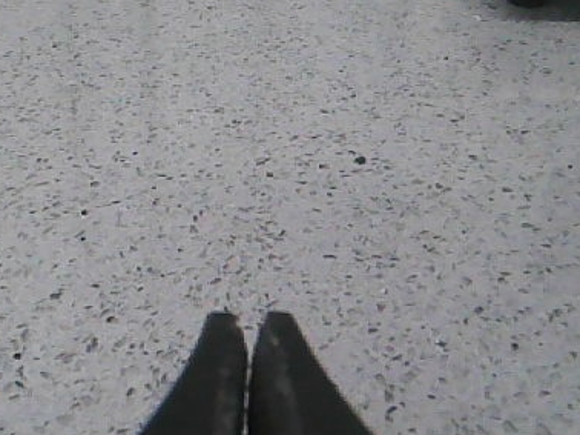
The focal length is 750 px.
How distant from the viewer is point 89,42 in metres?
0.296

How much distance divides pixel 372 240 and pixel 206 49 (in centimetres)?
12.4

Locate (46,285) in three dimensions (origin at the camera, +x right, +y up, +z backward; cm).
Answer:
(-6.1, -1.7, -19.0)

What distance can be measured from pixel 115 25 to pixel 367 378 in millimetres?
199

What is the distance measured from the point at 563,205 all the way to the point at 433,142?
4.5 cm

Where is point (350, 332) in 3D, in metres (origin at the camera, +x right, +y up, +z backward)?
(0.014, -0.027, -0.182)

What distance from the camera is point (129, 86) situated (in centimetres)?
26.9

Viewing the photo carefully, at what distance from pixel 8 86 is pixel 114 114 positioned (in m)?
0.045

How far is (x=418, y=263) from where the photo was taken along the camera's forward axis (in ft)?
0.661

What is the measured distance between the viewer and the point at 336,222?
0.699 feet

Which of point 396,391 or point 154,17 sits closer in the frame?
point 396,391

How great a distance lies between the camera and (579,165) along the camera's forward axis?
0.781 ft

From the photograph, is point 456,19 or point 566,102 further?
point 456,19

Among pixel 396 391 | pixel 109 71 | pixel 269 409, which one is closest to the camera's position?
pixel 269 409

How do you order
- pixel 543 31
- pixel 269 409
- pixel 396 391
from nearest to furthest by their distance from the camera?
pixel 269 409 < pixel 396 391 < pixel 543 31

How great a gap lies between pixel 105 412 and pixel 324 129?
123 mm

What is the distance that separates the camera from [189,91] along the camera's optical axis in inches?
10.55

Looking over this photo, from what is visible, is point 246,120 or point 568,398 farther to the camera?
point 246,120

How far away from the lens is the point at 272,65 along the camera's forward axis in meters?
0.285

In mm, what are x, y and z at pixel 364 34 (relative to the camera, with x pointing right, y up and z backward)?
(31, 75, -308)

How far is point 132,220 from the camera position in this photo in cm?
21.1

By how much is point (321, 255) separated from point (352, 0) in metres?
0.173

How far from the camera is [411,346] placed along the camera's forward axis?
7.07 inches
